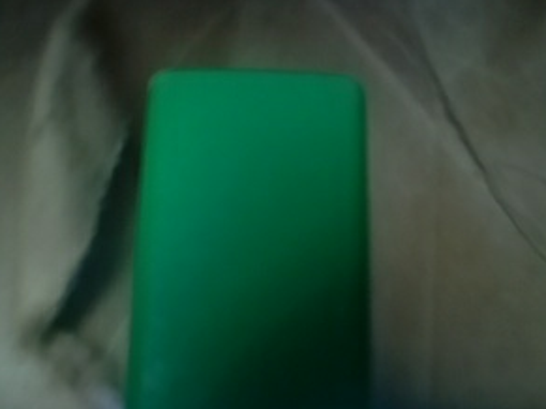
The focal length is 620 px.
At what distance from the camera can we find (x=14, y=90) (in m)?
0.073

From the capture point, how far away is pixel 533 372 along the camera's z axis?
7.4cm

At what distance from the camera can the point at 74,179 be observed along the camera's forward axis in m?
0.070

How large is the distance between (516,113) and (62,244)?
0.183ft

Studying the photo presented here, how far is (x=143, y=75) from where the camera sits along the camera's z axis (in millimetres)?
74

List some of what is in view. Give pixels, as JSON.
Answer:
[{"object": "green block", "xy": [250, 363]}]

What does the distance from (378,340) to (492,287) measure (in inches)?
0.62

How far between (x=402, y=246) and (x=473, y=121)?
1.8 centimetres

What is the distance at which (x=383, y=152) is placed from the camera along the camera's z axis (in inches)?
3.06

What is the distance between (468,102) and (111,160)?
0.142ft

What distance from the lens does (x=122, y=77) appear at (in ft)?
0.243

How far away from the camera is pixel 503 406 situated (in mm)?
72

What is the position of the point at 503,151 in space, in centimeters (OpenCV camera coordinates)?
(2.8, -0.6, 7.8)

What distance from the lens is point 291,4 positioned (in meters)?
0.077

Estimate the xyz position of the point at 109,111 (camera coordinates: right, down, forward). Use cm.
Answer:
(-1.9, -1.1, 7.3)
